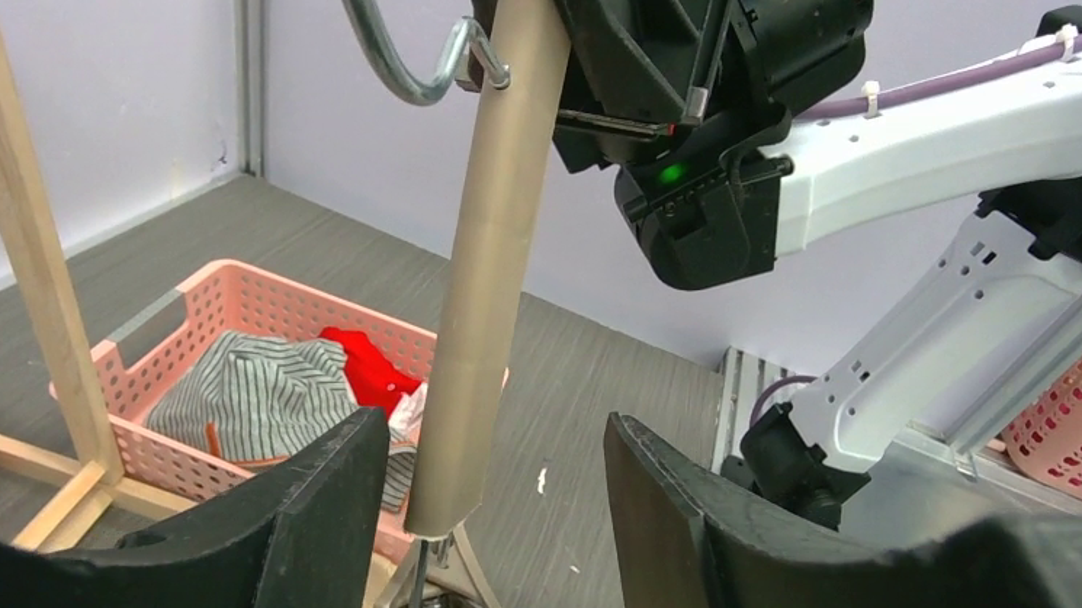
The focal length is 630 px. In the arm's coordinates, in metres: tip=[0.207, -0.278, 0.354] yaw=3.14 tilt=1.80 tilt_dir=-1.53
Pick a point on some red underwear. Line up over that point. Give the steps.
Red underwear: at (366, 369)
Spot straight below the gripper: (491, 427)
Offset right in the image ≈ -0.066 m
Offset up in the image ≈ 0.329 m
Image right, in the arm's axes = (cos(yaw), sin(yaw)) = (cos(3.14), sin(3.14)) = (-1.000, 0.002)
Image up, in the arm's axes = (-sin(yaw), cos(yaw)) = (-0.002, -1.000)
Move = offset right · image right + offset up · image up = -0.066 · (-1.000, 0.002) + 0.329 · (-0.002, -1.000) = (0.065, -0.329) m
Target = tip + move = (0.207, -0.278) + (0.065, -0.329) = (0.272, -0.607) m
Distance to move = √(0.065² + (-0.329)²) = 0.335 m
Lined up before moving (within 0.02 m)? 0.335 ≥ 0.02, so no
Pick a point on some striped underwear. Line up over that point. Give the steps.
Striped underwear: at (257, 399)
Spot straight below the gripper: (491, 427)
Offset right in the image ≈ -0.125 m
Offset up in the image ≈ 0.218 m
Image right, in the arm's axes = (cos(yaw), sin(yaw)) = (cos(3.14), sin(3.14)) = (-1.000, 0.002)
Image up, in the arm's axes = (-sin(yaw), cos(yaw)) = (-0.002, -1.000)
Move = offset right · image right + offset up · image up = -0.125 · (-1.000, 0.002) + 0.218 · (-0.002, -1.000) = (0.125, -0.218) m
Target = tip + move = (0.207, -0.278) + (0.125, -0.218) = (0.332, -0.496) m
Distance to move = √(0.125² + (-0.218)²) = 0.251 m
Lined up before moving (within 0.02 m)? 0.251 ≥ 0.02, so no
